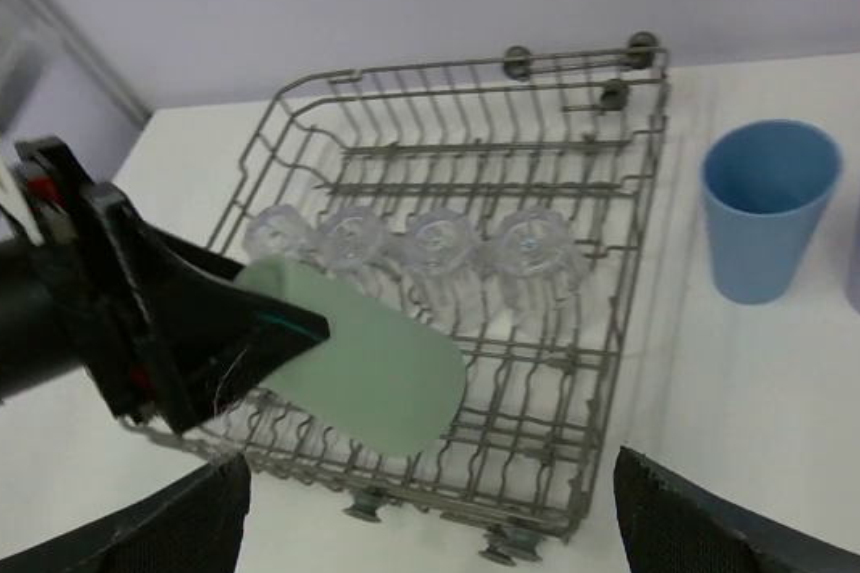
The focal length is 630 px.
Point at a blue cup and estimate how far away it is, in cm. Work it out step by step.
Pixel: (770, 174)
Edge pixels: (717, 286), (794, 121)
Size in pixels = √((794 − 717)² + (286 − 121)²) = 182 px
Actual size ≈ 13.1 cm
Distance = focal length × actual size ÷ size in pixels = 630 × 13.1 ÷ 182 = 45.3 cm
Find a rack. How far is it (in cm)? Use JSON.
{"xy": [483, 137], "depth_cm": 70.2}
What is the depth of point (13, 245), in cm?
23.1
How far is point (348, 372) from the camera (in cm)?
32.2
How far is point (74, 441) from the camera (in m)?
0.700
